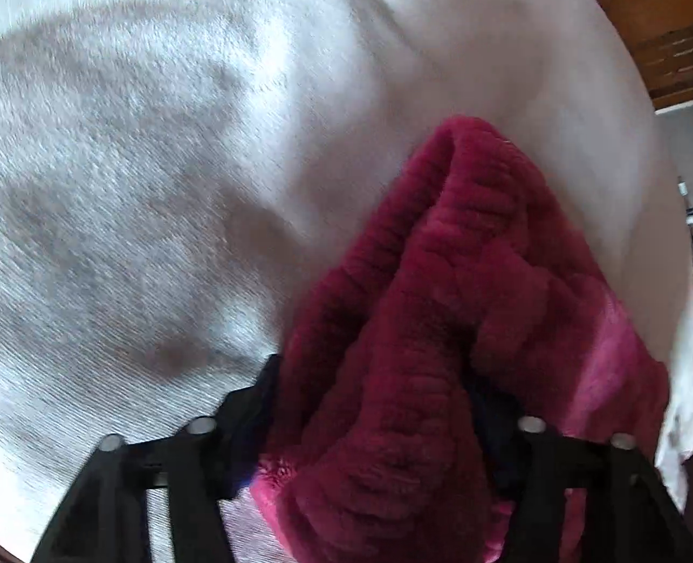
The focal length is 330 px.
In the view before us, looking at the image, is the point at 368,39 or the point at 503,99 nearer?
the point at 368,39

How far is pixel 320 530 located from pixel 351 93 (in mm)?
146

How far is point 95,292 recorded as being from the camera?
0.076 meters

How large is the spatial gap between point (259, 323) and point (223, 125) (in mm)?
68

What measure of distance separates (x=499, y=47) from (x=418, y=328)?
0.179 m

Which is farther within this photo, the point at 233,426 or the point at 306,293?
the point at 306,293

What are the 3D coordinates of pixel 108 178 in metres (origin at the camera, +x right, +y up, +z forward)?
(-0.072, 0.030, 0.078)

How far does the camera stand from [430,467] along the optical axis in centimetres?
7.0

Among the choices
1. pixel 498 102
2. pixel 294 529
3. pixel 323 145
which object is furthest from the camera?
pixel 498 102

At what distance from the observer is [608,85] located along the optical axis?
21.5 centimetres

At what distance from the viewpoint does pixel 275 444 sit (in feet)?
0.298

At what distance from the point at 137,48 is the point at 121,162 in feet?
0.140

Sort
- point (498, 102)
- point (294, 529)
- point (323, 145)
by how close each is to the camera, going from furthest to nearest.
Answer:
point (498, 102)
point (323, 145)
point (294, 529)

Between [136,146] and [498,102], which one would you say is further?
[498,102]

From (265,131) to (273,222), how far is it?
1.28 inches

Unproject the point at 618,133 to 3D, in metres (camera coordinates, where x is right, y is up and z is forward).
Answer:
(0.269, 0.148, 0.226)

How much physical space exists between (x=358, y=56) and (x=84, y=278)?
0.128 m

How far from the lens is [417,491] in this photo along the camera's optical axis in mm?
67

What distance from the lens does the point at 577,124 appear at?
0.191 metres

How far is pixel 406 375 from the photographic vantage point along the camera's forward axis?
8.2cm

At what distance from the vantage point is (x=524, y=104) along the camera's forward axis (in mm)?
160

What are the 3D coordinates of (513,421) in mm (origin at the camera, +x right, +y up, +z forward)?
(42, -37, 73)

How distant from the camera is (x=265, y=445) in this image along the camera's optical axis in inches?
3.51
